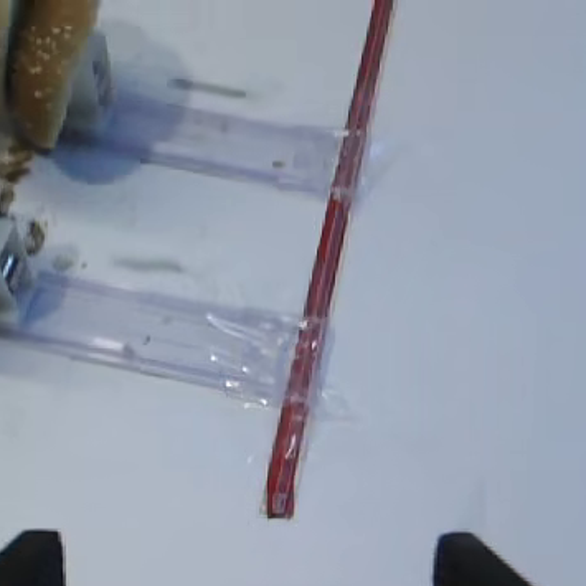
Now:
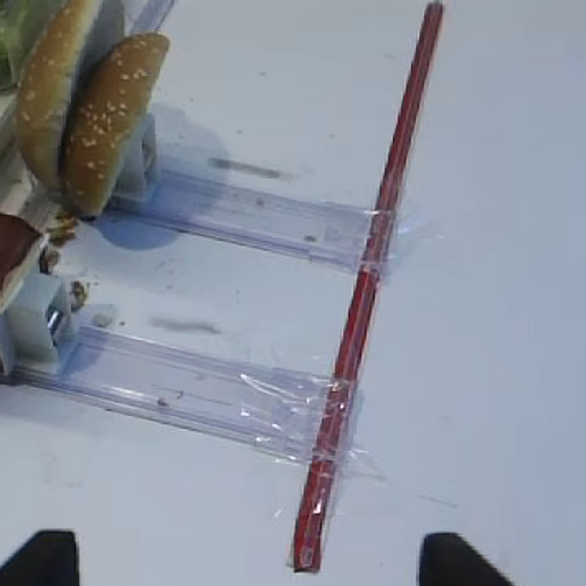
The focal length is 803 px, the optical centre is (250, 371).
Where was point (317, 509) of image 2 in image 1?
[290, 453]
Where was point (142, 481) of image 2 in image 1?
[110, 431]
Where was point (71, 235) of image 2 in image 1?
[26, 169]
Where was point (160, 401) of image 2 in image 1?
[126, 348]
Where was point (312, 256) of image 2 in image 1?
[281, 184]
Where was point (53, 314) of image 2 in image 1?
[8, 260]
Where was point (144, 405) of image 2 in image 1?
[110, 352]
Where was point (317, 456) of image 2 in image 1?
[288, 399]
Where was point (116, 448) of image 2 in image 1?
[82, 398]
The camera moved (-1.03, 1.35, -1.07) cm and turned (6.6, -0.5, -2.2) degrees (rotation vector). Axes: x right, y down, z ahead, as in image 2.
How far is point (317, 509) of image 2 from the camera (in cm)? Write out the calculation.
In image 1: (290, 453)
Lens distortion: small
Corrected for the turn = (290, 453) rotated by (-6.6, 0.5, 2.2) degrees = (293, 550)
Shift in y = 550 − 509 = 41 px
Pixels from centre = 550 − 371 = 179 px
Depth = (focal length × move down − pixels from centre × move ahead) / shift = (803 × 1.35 − 179 × (-1.07)) / 41 = (1084.05 − (-191.53)) / 41 = 1275.58 / 41 = 31.1 cm
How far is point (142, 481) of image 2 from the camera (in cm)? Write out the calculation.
In image 1: (110, 431)
Lens distortion: small
Corrected for the turn = (110, 431) rotated by (-6.6, 0.5, 2.2) degrees = (111, 520)
Shift in y = 520 − 481 = 39 px
Pixels from centre = 520 − 371 = 149 px
Depth = (focal length × move down − pixels from centre × move ahead) / shift = (803 × 1.35 − 149 × (-1.07)) / 39 = (1084.05 − (-159.43)) / 39 = 1243.48 / 39 = 31.9 cm
